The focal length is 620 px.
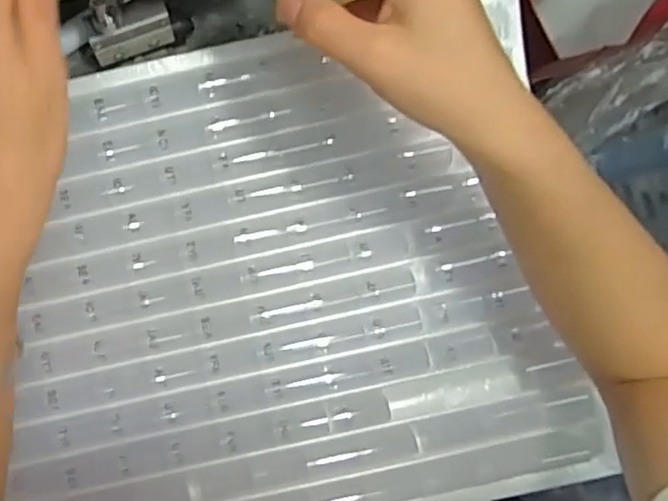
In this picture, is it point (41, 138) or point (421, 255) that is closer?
point (41, 138)

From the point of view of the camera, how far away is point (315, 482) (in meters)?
0.427

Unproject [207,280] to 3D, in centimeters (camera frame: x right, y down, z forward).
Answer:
(-9.0, 2.1, 41.5)

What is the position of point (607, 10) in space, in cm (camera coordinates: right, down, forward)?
(28.1, -25.7, 76.1)

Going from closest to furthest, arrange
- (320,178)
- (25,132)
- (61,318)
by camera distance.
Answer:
(25,132)
(61,318)
(320,178)

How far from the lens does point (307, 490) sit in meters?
0.427

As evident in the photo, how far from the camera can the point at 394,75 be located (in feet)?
0.902

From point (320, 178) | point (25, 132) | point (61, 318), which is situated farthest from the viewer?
point (320, 178)

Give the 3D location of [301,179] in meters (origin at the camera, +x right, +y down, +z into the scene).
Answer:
(-0.027, -0.048, 0.431)

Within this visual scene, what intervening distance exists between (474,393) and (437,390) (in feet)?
0.082

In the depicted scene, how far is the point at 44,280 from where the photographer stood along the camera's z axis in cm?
39.2

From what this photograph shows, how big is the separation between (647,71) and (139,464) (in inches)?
23.22

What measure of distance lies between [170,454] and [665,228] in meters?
0.642

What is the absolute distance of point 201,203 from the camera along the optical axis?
419 millimetres

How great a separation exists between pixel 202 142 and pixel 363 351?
0.180 m

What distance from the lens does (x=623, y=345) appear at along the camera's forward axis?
13.54 inches

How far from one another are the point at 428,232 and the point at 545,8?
0.486 metres

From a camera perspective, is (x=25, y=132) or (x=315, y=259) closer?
(x=25, y=132)

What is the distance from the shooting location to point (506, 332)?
451 millimetres

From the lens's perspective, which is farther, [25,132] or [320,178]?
[320,178]

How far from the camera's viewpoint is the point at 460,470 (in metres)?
0.455

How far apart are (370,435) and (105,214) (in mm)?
238

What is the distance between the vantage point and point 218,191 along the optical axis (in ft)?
1.386
